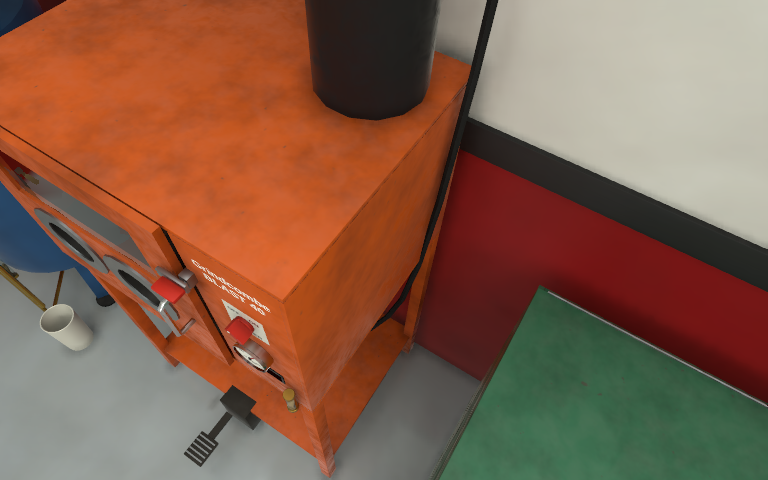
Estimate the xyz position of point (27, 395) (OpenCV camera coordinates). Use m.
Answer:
(-1.374, 0.599, 1.965)

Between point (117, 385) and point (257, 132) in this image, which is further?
point (117, 385)

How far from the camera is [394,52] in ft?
2.567

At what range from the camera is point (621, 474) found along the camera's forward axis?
0.979 m

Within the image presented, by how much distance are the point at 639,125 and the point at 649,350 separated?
511 mm

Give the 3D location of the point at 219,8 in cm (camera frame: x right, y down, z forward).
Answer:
(-34.0, -47.9, 105.5)

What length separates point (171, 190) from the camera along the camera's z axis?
0.784 m

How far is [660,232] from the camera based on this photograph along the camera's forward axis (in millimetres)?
1045

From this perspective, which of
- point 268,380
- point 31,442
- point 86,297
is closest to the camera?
point 268,380

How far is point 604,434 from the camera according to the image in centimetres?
102.0

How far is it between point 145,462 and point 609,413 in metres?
1.618

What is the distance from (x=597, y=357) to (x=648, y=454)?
0.206 meters

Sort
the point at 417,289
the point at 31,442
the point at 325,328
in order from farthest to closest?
the point at 31,442
the point at 417,289
the point at 325,328

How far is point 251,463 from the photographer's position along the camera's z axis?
1.864m

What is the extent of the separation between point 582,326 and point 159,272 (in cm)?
88.6

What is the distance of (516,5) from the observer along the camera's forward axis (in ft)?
2.906

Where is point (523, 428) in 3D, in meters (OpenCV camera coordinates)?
(0.279, 0.377, 1.020)

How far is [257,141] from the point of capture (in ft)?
2.786

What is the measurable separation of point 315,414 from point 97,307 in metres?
1.476

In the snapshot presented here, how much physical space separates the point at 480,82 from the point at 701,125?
40.5 cm

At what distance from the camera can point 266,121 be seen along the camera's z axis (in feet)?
2.876

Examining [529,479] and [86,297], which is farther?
[86,297]

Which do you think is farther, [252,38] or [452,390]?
[452,390]
